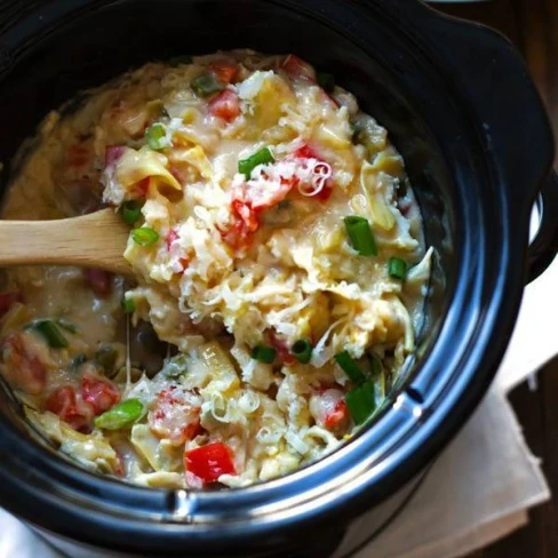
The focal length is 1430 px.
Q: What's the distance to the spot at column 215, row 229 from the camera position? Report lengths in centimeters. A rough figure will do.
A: ~53 centimetres
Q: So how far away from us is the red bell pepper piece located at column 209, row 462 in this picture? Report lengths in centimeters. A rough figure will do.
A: ~52 centimetres
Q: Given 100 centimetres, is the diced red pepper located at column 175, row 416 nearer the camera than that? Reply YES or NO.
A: YES
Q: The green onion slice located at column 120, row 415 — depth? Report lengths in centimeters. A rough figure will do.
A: ~53 centimetres
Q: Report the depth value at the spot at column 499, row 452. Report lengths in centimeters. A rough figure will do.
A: ~57 centimetres
